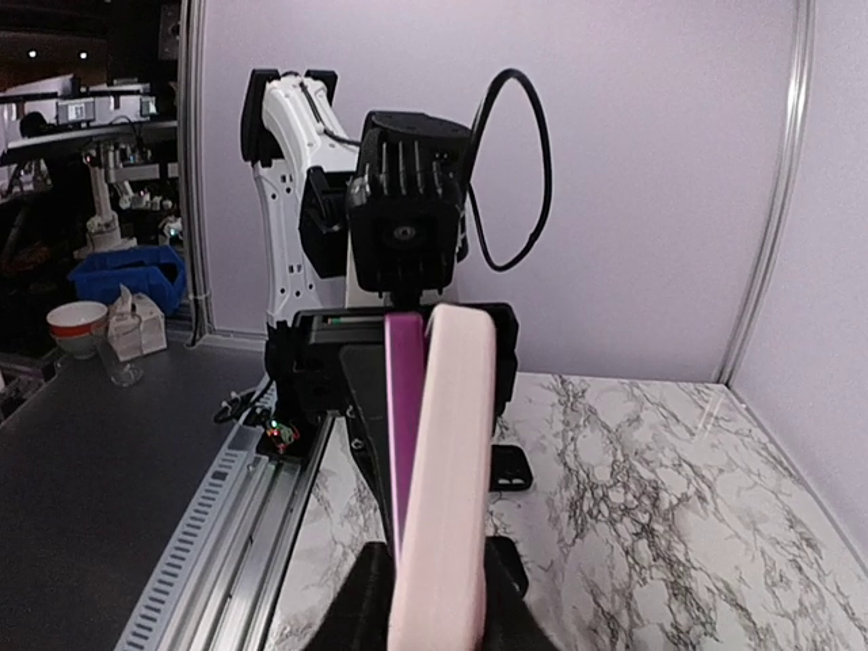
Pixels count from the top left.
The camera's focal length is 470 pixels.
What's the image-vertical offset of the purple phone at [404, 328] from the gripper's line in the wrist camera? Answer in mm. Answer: About 43 millimeters up.
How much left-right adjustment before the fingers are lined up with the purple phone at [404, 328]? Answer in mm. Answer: My estimate is 5 millimeters left.
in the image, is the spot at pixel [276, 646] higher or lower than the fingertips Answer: The spot at pixel [276, 646] is lower in the image.
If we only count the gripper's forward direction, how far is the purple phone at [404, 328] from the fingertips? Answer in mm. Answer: Approximately 28 millimeters.
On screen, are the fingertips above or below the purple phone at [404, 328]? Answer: The fingertips appear below the purple phone at [404, 328] in the image.
